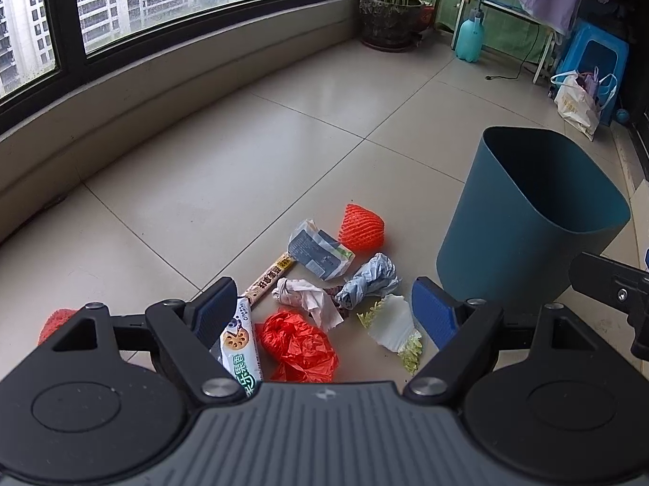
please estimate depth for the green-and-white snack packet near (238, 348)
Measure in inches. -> Somewhere near 18.3 in.
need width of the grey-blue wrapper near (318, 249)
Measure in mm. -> That'd be about 72 mm.
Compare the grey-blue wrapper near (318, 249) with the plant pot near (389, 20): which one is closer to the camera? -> The grey-blue wrapper, by the look of it.
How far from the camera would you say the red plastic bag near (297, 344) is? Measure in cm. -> Somewhere near 47.7 cm.
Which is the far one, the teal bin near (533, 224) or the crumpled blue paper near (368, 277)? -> Farther: the crumpled blue paper
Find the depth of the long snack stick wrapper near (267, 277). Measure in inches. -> Approximately 23.9 in.
